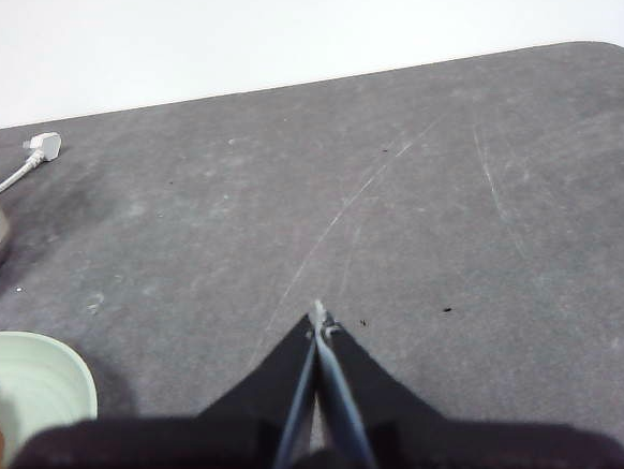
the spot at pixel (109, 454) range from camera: 53 millimeters.
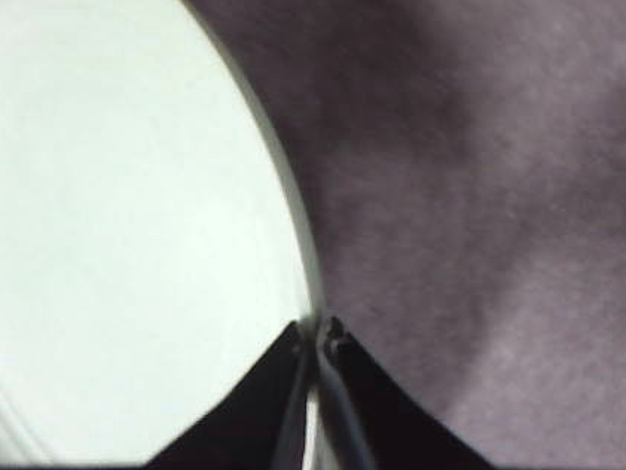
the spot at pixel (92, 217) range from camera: 194 millimeters.
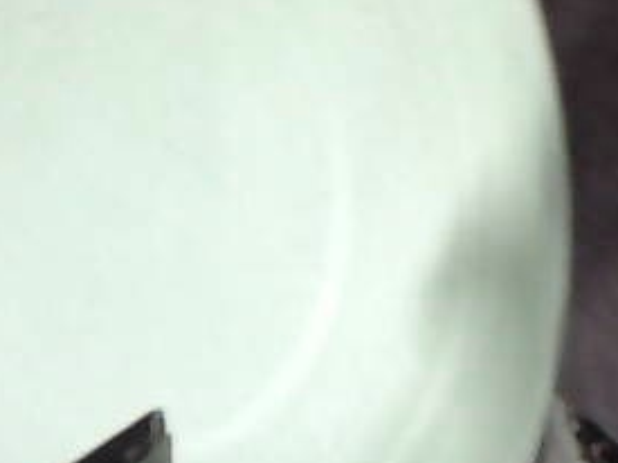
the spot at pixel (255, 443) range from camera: 183 millimeters.
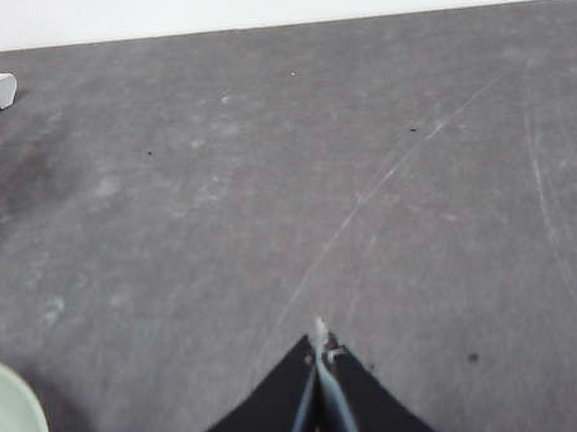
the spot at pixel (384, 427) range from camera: 86 millimeters.
